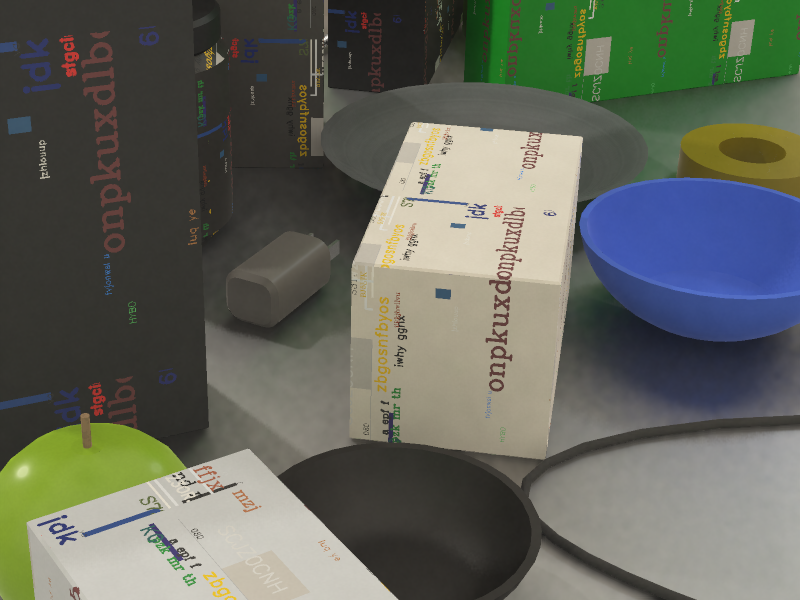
Q: Checking: how far is the box at (465, 291) from my camera right now? Answer in a sentence.
A: The box at (465, 291) sits 0.502 meters from the camera.
Q: Determine whether the bowl at (699, 255) or the spot at (83, 319) is closer to the camera. Answer in a sentence.
A: Out of the bowl at (699, 255) and the spot at (83, 319), closest to the camera is the spot at (83, 319).
Q: Need the camera-distance difference: the spot at (558, 97) minus the spot at (3, 309). Answer in a sentence.
A: The front-to-back separation from the spot at (3, 309) back to the spot at (558, 97) is 0.292 meters.
Q: Find the distance between the charger at (279, 278) and the camera. Answer in a sentence.
A: Measured from the camera, the charger at (279, 278) is 0.597 meters away.
Q: What distance is there between the box at (465, 291) and the charger at (279, 278)? Answer in a sentence.
A: A string stretched from the box at (465, 291) to the charger at (279, 278) would measure 0.118 meters.
Q: Guess how far the spot at (699, 160) is from the lens. Answer in a sentence.
A: The camera depth at the spot at (699, 160) is 0.717 meters.
